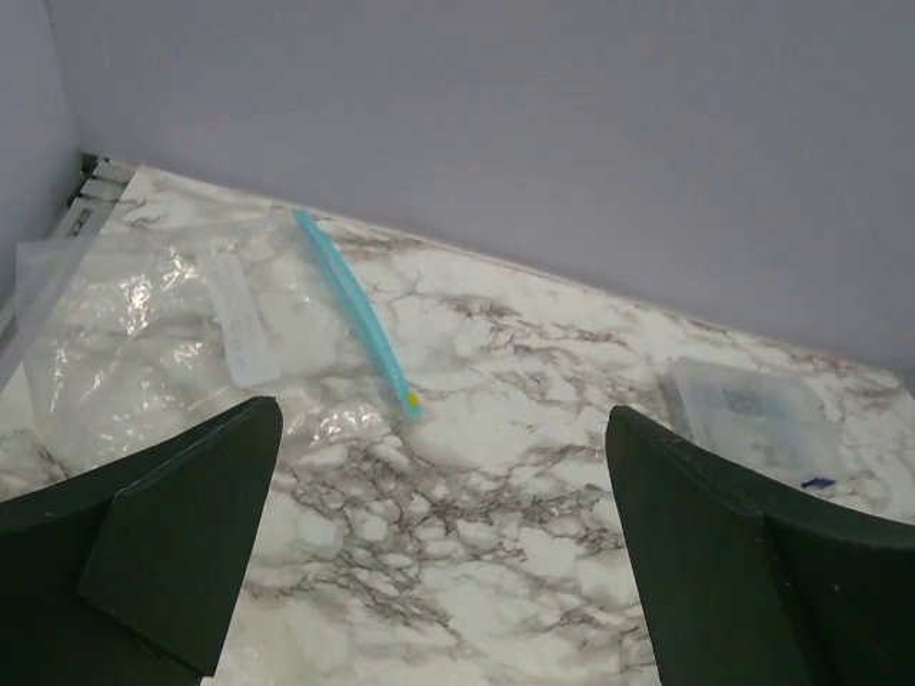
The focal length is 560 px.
Q1. The light-blue zipper at (x=348, y=292): still ahead of the fingertips after they advance 6 in in the direction they face?
a) Yes b) No
A1. a

Q2. My fingers vs the light-blue zipper at (x=348, y=292): how far apart, left to right?
a) left 4.2 in b) right 4.2 in
A2. a

